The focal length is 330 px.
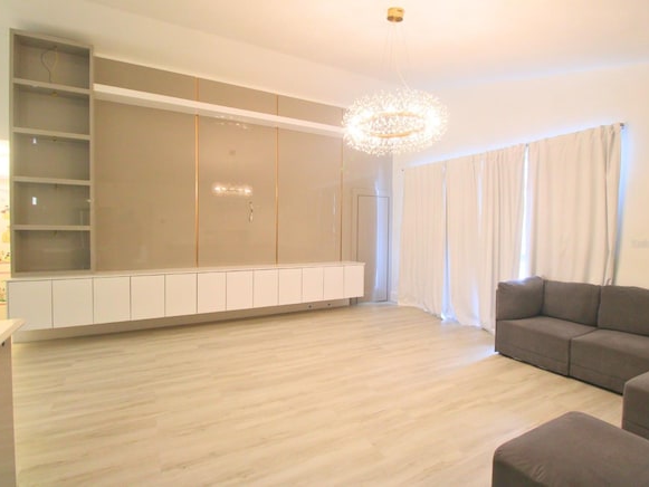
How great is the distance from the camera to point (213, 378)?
10.9 feet

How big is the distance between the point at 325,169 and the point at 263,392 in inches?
169

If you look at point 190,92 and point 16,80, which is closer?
point 16,80

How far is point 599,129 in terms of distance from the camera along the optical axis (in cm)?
380

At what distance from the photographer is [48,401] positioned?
279cm

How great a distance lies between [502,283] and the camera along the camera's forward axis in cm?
404

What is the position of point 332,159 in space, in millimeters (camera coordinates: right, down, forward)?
(145, -1614, 6334)

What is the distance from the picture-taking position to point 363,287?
6428 mm

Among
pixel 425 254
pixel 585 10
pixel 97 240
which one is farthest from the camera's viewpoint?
pixel 425 254

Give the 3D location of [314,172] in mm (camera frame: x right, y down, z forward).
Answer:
(-192, -1321, 6157)

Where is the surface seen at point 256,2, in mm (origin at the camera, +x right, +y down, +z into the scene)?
(-642, -2259, 3089)

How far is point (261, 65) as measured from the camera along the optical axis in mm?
4471

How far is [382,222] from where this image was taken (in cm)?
684

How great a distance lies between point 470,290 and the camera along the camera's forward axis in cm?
528

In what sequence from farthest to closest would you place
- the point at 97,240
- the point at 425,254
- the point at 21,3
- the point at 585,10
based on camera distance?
the point at 425,254, the point at 97,240, the point at 21,3, the point at 585,10

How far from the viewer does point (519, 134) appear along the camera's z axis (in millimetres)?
4674

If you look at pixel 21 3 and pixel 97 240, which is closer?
pixel 21 3

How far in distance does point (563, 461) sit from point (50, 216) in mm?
5540

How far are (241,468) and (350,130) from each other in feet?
11.1

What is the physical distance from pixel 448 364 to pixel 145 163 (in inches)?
190

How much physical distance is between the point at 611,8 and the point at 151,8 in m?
4.06

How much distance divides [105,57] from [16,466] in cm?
467

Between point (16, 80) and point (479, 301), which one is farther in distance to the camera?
point (479, 301)
